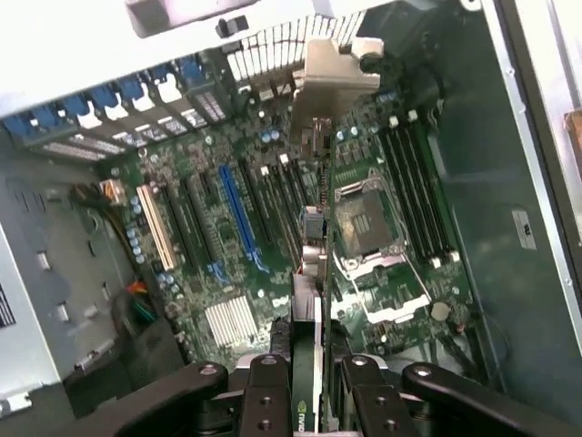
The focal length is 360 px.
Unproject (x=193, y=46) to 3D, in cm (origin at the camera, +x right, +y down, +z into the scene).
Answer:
(-5.7, -10.4, 21.0)

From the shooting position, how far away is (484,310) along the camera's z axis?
36.7cm

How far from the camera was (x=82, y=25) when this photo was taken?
36.9 cm

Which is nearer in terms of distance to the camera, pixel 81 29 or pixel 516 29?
pixel 516 29

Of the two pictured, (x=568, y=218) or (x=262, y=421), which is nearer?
(x=262, y=421)

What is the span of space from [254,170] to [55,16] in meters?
0.261

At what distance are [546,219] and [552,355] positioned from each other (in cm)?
11.6

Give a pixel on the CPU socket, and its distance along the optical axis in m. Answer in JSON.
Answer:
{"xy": [364, 222], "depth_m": 0.369}

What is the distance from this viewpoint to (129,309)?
0.312 m

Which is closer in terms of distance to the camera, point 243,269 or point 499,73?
point 499,73

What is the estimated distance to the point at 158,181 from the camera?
0.363m

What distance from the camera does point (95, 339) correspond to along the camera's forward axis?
10.71 inches

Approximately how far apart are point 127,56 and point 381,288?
0.302 meters

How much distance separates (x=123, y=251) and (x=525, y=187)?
349 millimetres

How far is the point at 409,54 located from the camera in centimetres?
31.1

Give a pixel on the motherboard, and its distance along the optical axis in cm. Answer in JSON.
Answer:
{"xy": [182, 272], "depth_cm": 36.6}

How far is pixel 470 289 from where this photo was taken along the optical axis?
0.377 meters

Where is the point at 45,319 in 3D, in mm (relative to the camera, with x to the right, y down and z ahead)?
(-159, 63, 231)

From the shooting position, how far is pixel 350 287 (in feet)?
1.215

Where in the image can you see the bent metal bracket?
(333, 80)

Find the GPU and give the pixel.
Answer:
(310, 238)
